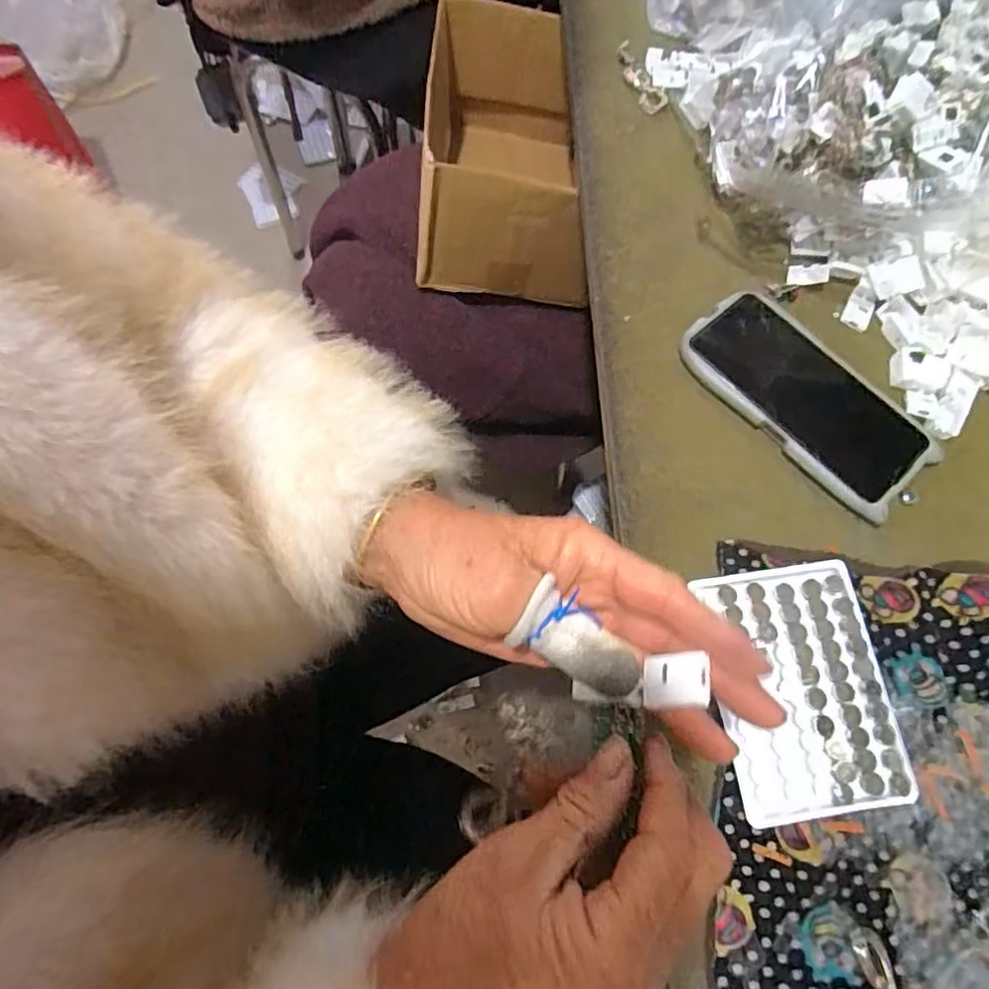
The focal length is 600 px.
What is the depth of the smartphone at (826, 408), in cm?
41.2
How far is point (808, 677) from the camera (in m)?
0.33
